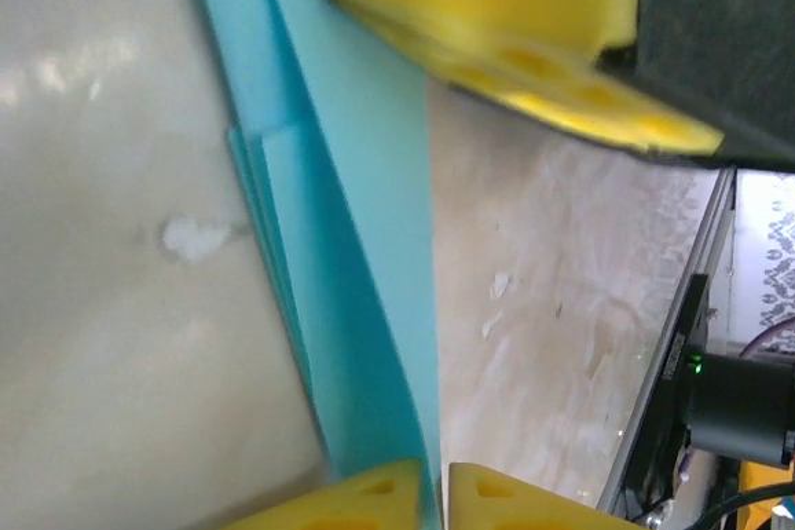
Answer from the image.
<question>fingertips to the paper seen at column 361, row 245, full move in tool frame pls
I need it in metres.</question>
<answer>0.011 metres to the left, 0.043 metres up, 0.006 metres forward.</answer>
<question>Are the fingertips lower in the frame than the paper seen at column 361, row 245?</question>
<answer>Yes.</answer>
